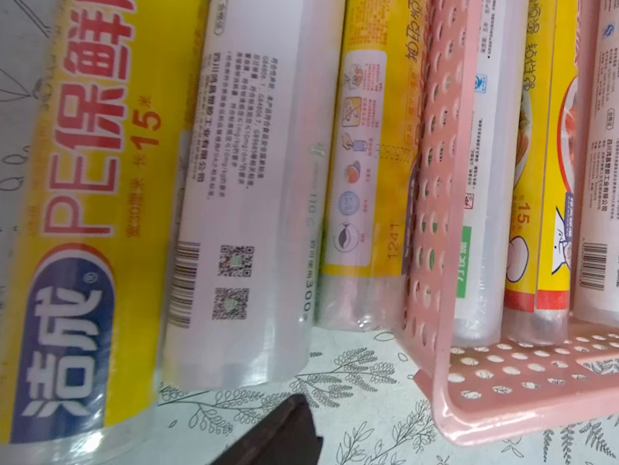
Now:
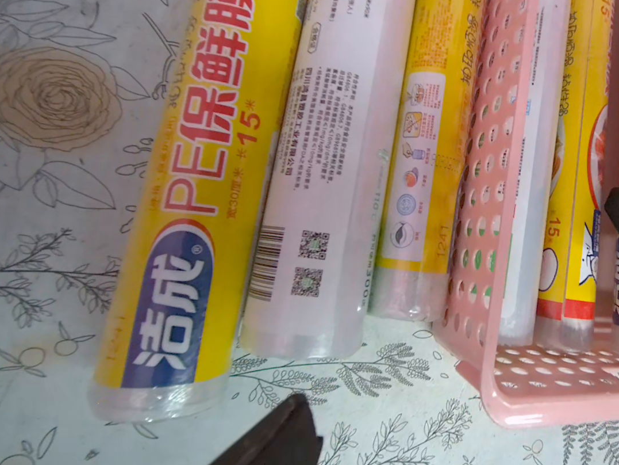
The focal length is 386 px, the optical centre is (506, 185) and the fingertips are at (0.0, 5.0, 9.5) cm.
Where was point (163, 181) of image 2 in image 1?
[40, 200]
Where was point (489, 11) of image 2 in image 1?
out of view
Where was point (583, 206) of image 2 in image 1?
[554, 189]
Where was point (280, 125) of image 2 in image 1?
[190, 123]
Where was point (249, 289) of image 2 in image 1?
[168, 313]
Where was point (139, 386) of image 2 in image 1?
[33, 440]
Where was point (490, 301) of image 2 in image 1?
[441, 306]
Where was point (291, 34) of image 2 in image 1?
[194, 13]
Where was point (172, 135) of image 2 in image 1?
[47, 144]
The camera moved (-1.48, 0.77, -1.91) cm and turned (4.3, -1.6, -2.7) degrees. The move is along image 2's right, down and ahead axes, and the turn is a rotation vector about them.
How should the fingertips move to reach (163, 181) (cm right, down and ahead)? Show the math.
Match in image 1: (40, 200)
Lens distortion: small
Corrected for the turn = (40, 200) rotated by (-4.3, 1.6, 2.7) degrees = (63, 207)
Disparity in x = 63 - 163 = -100 px
Pixels from centre = 63 - 506 = -443 px
Depth = (focal length * move right - pixels from centre * move ahead) / disparity = (386 * (-1.48) - (-443) * (-1.91)) / (-100) = (-571.28 - 846.13) / (-100) = -1417.41 / (-100) = 14.2 cm
Right of the camera = (x - centre x) * depth / focal length = (163 - 506) * 14.2 / 386 = -12.6 cm
Down from the camera = (y - centre y) * depth / focal length = (181 - 185) * 14.2 / 386 = -0.1 cm
From the fingertips = (right, down, depth) - fingertips = (-12.6, -0.1, 14.2) - (0.0, 5.0, 9.5) = (-12.6, -5.1, 4.7) cm
Between the fingers? no
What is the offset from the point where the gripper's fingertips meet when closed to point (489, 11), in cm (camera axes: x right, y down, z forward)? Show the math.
Match in image 1: out of view, so can't triangulate
Depth by eye: about 22.0 cm
Right of the camera: about -0.9 cm
Down from the camera: about -9.3 cm
From the fingertips = (right, down, depth) - fingertips = (-0.9, -9.3, 22.0) - (0.0, 5.0, 9.5) = (-0.9, -14.3, 12.5) cm
Between the fingers? no
